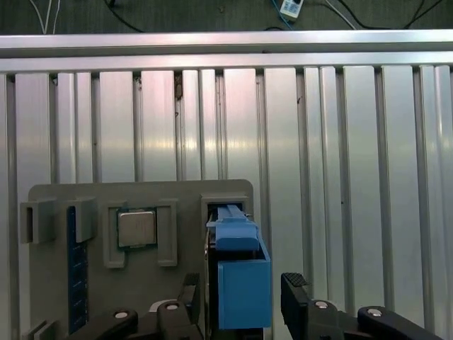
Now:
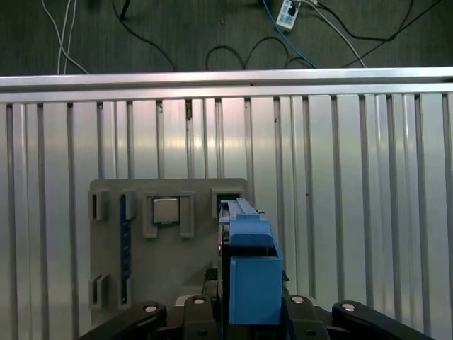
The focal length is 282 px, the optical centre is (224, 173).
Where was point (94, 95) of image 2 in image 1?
[46, 65]
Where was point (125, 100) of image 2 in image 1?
[89, 72]
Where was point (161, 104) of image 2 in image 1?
[139, 78]
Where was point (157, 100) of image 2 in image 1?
[134, 71]
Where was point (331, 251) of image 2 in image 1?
[376, 281]
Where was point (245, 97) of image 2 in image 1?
[256, 68]
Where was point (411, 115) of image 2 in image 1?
out of view
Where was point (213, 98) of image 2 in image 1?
[212, 70]
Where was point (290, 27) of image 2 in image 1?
[295, 16]
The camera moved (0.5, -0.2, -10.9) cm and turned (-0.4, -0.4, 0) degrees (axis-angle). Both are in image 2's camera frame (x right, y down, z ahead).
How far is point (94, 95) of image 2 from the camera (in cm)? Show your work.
Same point in image 1: (46, 65)
Lens distortion: small
With the camera's turn undone = (46, 65) rotated by (0.4, 0.4, 0) degrees = (48, 63)
Disparity in x = 48 − 94 = -46 px
Pixels from centre = 48 − 224 = -176 px
Depth = (focal length × move right − pixels from centre × move ahead) ÷ disparity = (282 × 0.5 − (-176) × (-10.9)) ÷ (-46) = (141 − 1918.4) ÷ (-46) = -1777.4 ÷ (-46) = 38.6 cm
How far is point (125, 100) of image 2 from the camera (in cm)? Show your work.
Same point in image 1: (89, 72)
Lens distortion: small
With the camera's turn undone = (89, 72) rotated by (0.4, 0.4, 0) degrees = (91, 70)
Disparity in x = 91 − 125 = -34 px
Pixels from centre = 91 − 224 = -133 px
Depth = (focal length × move right − pixels from centre × move ahead) ÷ disparity = (282 × 0.5 − (-133) × (-10.9)) ÷ (-34) = (141 − 1449.7) ÷ (-34) = -1308.7 ÷ (-34) = 38.5 cm
